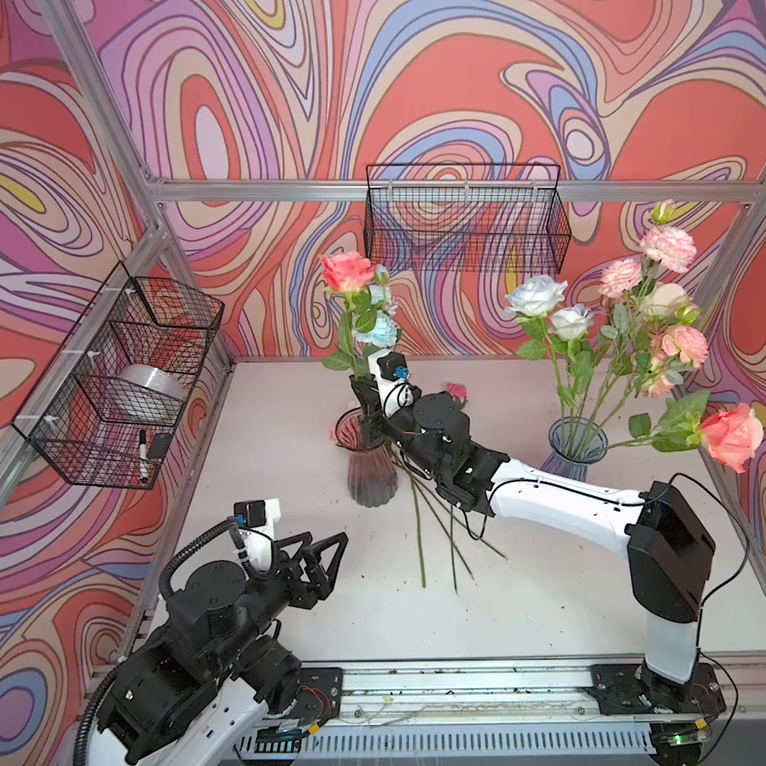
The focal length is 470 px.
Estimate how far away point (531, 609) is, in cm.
83.8
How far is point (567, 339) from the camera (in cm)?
76.8
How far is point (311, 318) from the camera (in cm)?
118.2
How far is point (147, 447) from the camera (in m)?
0.744
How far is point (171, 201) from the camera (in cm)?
92.5
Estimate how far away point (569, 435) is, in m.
0.845
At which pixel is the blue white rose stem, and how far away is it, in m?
(568, 326), 0.744 m
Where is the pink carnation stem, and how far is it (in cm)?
(630, 280), 69.9 cm
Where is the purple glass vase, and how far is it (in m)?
(576, 442), 0.845 m
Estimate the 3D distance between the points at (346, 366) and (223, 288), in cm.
58.8
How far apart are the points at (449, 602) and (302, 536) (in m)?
0.328
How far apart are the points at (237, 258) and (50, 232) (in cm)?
38.5
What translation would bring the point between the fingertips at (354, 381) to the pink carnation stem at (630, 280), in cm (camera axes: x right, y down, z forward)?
42.0, -14.9, -4.2
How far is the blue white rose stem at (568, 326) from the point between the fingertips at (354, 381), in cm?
35.1
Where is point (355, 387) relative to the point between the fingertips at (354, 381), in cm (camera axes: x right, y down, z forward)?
0.4, 1.0, -1.4
